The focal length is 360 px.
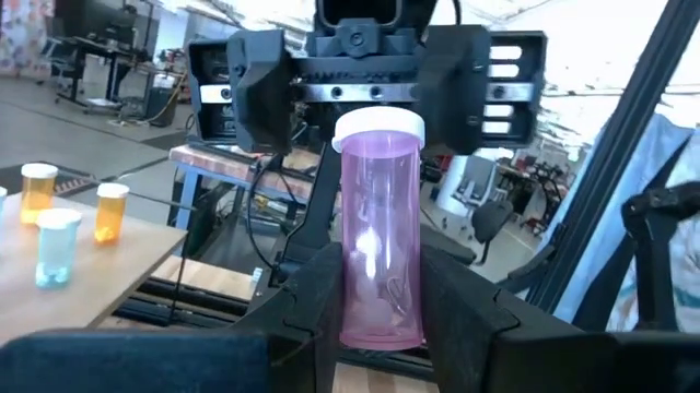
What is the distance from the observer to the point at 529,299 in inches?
20.78

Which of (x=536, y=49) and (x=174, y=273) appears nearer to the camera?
(x=536, y=49)

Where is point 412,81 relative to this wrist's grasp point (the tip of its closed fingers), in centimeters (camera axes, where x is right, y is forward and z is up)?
(2.0, 6.7, 7.8)

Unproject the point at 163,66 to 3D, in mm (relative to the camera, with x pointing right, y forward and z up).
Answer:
(-2803, 5219, 1983)

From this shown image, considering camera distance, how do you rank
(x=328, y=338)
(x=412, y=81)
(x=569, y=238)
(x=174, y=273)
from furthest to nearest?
1. (x=174, y=273)
2. (x=569, y=238)
3. (x=412, y=81)
4. (x=328, y=338)

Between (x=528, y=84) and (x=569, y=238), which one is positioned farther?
(x=569, y=238)

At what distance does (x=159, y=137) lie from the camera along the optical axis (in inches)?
192.47

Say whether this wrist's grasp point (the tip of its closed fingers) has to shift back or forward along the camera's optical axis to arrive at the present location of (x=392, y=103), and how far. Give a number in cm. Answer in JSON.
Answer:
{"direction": "forward", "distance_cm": 7.3}

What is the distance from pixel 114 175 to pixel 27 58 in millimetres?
3681

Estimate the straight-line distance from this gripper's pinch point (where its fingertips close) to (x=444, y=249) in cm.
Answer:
217.9

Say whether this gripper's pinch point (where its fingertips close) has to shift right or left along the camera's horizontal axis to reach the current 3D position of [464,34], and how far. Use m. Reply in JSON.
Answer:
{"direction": "right", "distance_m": 0.046}

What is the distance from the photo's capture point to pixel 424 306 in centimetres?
9.1

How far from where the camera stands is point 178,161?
4.826ft

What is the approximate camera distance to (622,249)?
91.18 inches

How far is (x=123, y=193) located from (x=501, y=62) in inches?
14.82

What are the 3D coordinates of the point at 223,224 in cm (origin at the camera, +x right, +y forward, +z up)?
(-92.7, 255.1, -18.0)

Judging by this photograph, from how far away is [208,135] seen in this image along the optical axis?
0.642 ft

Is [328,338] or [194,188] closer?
[328,338]

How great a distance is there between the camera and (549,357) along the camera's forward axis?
0.046 metres

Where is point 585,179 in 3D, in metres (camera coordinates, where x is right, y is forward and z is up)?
(0.325, 0.490, 0.028)

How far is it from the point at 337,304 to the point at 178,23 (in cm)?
614.8

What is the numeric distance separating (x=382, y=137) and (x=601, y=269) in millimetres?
2965

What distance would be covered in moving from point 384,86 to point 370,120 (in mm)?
84

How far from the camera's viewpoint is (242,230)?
8.757 feet

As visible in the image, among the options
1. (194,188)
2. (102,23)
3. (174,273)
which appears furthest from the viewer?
(102,23)

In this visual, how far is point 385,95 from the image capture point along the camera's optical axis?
18.0 cm

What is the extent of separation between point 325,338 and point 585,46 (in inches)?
201.37
